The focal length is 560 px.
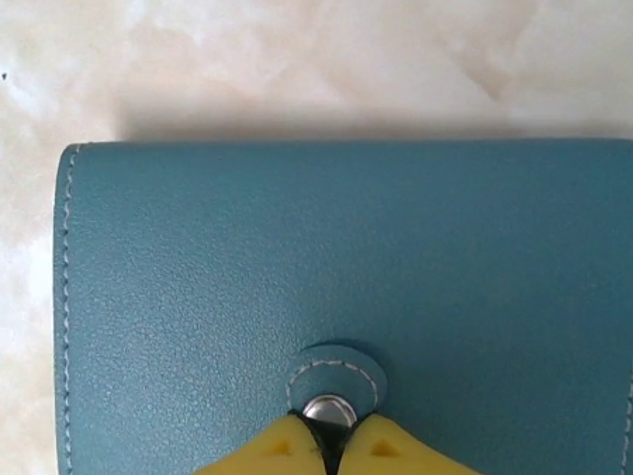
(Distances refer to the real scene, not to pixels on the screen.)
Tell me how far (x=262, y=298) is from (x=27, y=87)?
7.1cm

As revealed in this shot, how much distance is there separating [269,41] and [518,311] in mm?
68

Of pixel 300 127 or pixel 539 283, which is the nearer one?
pixel 539 283

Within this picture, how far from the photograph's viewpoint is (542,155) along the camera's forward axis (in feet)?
0.291

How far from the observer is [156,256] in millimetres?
99

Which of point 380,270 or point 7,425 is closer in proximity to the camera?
point 380,270

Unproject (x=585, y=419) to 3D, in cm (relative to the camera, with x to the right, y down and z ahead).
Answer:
(4.4, 3.0, 8.9)

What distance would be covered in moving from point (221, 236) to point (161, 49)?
43 millimetres

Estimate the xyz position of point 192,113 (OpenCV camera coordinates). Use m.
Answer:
(-0.025, -0.025, 0.113)

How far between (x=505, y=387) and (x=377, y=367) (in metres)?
0.021

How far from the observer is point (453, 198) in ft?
0.295

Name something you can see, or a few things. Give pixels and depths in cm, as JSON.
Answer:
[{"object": "teal card holder", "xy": [343, 266], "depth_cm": 9.3}]

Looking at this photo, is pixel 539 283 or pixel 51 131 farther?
pixel 51 131

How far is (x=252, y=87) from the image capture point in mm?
110

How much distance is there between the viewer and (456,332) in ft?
0.298

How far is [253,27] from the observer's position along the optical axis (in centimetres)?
10.8

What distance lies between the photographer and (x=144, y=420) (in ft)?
0.333

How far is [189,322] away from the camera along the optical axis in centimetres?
9.8
